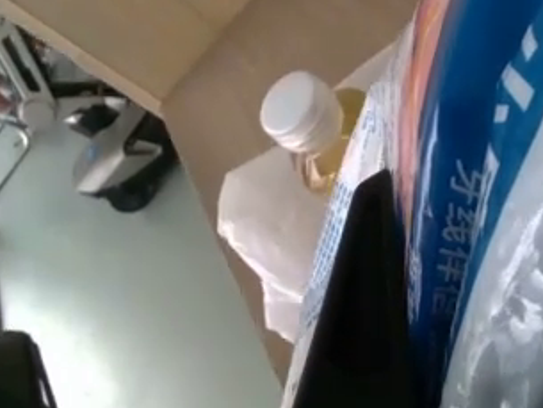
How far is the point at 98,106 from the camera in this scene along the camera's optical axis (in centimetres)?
202.1

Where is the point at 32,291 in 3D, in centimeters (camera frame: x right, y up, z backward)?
(-90.2, -33.8, -236.5)

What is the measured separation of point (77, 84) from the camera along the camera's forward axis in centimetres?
200.1

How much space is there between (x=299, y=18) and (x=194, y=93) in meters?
0.167

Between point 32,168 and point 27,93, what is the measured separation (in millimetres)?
1064

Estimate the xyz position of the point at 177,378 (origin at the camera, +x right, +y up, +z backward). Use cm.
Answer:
(-26.0, -49.3, -167.4)

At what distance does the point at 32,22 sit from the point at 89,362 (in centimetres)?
149.3

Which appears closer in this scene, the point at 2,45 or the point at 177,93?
the point at 177,93

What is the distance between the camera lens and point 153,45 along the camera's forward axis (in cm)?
75.0

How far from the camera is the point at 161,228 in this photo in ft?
6.567

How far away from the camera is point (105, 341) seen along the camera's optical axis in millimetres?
1951

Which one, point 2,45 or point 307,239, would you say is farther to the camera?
point 2,45

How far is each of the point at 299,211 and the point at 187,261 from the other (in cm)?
145.5

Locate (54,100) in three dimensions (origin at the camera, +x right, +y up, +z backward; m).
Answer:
(-0.661, 0.318, -1.924)

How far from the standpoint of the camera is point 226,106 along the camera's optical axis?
698mm

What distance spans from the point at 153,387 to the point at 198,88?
119.8cm

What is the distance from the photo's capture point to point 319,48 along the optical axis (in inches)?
24.78

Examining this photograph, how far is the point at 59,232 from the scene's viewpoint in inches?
95.49

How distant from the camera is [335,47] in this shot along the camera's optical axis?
613 mm

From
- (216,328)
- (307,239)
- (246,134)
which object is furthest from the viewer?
(216,328)

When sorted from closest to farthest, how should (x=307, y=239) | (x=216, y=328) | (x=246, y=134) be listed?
(x=307, y=239)
(x=246, y=134)
(x=216, y=328)

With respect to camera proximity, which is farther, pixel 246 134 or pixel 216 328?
pixel 216 328

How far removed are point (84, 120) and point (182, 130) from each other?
1452mm
